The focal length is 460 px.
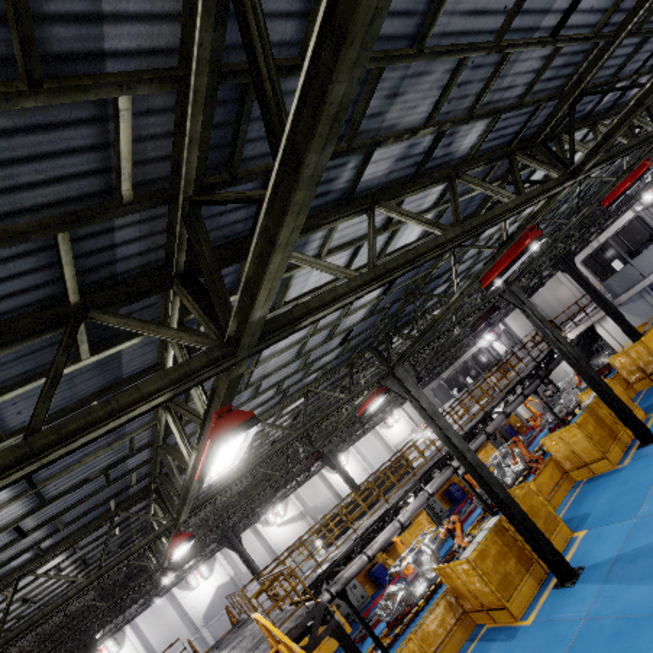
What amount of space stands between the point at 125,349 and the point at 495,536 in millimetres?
13005

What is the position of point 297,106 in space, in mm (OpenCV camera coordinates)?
(-136, -1105, 2530)

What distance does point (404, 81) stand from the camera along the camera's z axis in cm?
490

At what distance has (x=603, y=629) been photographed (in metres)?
9.68

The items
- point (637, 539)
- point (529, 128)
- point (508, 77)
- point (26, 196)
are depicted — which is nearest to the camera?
point (26, 196)

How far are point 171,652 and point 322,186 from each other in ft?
127

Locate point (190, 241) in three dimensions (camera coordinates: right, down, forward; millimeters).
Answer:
(-1109, -675, 4006)

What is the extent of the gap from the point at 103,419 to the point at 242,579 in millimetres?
38873

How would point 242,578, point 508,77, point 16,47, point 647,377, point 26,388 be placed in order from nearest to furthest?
point 16,47 < point 26,388 < point 508,77 < point 647,377 < point 242,578

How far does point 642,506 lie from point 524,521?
3.82 metres

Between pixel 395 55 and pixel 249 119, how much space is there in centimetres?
156

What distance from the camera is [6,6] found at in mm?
2356

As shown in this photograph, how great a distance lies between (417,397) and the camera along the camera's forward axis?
14.1 meters

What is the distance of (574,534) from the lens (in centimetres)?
1458

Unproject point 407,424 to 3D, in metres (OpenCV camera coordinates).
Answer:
(9.16, 11.17, 50.21)

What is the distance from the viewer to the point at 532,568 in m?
13.5

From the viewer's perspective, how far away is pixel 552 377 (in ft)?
116

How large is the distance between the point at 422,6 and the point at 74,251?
3494 millimetres

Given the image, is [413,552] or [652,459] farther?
[413,552]

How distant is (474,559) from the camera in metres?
13.0

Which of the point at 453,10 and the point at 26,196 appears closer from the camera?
the point at 26,196

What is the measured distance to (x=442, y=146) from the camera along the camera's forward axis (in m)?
6.72

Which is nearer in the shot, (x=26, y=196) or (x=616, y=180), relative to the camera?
(x=26, y=196)
